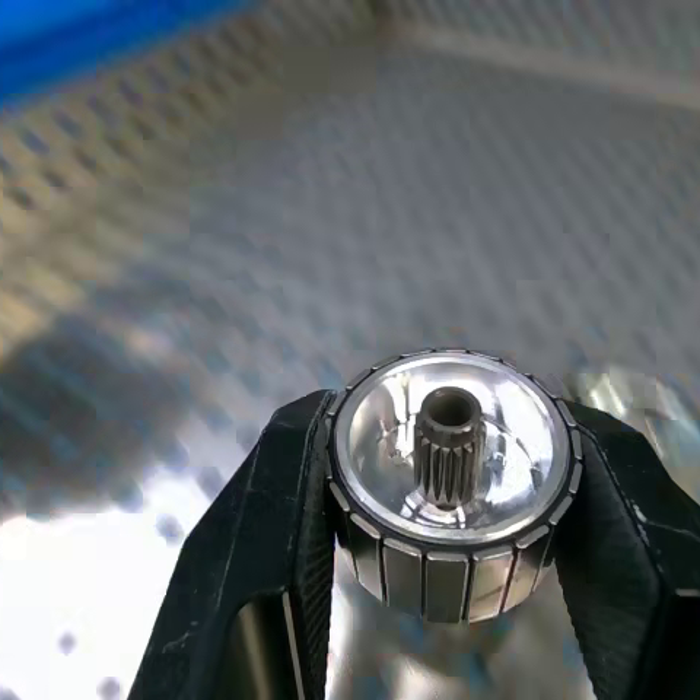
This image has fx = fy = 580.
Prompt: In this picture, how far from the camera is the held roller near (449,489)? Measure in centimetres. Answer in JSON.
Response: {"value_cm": 7.7}

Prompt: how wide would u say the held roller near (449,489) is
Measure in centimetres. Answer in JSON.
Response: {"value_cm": 3.3}

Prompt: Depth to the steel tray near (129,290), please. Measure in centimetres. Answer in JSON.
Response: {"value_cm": 20.5}

